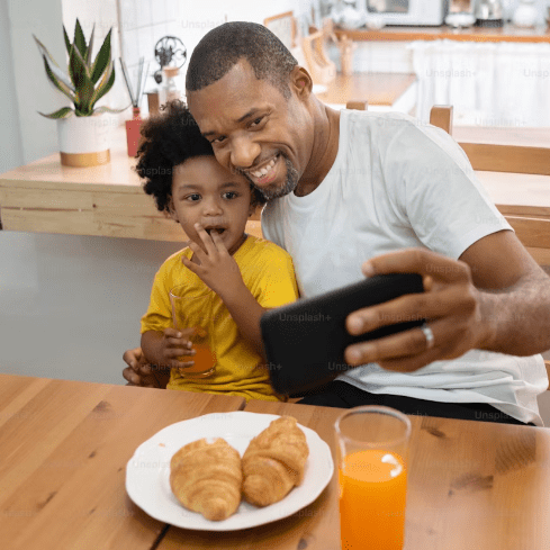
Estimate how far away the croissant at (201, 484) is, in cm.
80.9
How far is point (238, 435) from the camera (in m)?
0.873
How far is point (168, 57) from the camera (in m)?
2.332
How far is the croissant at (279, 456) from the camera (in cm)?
82.9
